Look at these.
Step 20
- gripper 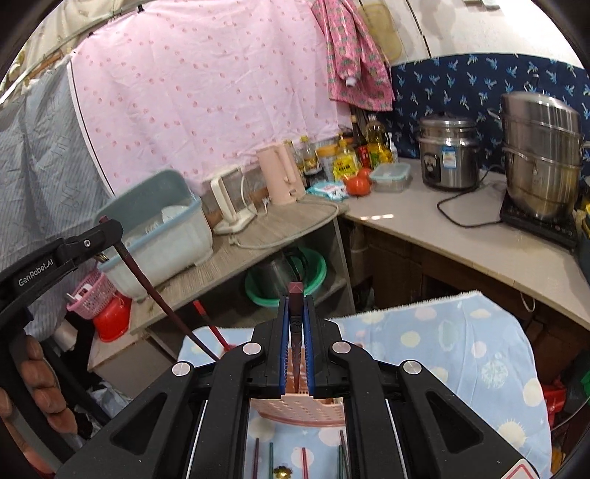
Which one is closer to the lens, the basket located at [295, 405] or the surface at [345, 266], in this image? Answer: basket located at [295, 405]
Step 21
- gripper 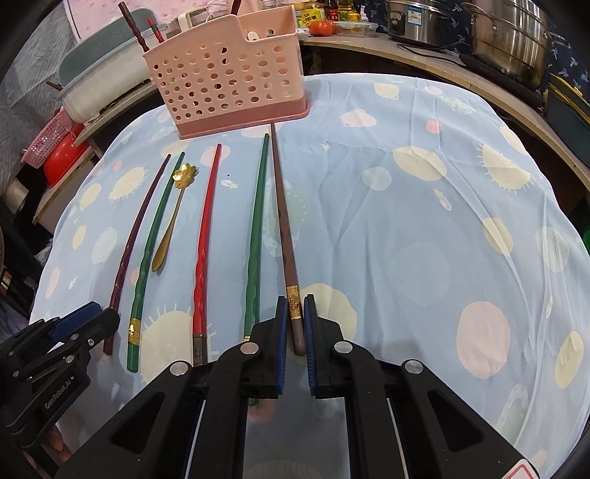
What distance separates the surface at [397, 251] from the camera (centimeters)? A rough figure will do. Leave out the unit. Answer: 13
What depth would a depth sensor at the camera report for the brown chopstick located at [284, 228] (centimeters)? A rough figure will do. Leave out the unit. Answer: 16
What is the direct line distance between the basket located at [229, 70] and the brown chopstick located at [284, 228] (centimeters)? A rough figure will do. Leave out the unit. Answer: 19
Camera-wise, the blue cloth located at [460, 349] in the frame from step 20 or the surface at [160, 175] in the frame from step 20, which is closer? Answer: blue cloth located at [460, 349] in the frame from step 20
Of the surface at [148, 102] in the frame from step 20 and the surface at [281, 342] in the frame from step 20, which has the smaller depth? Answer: surface at [281, 342] in the frame from step 20
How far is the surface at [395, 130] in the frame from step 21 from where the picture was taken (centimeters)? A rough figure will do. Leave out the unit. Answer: 20
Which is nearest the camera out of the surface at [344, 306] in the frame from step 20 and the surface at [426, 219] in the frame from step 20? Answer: surface at [426, 219] in the frame from step 20
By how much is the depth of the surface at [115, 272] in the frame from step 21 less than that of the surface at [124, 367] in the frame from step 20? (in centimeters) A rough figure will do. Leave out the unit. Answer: 40
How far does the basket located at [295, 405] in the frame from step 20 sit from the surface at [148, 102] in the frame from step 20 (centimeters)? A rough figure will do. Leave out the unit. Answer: 97
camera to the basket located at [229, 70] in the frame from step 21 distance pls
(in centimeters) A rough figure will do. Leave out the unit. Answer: 19
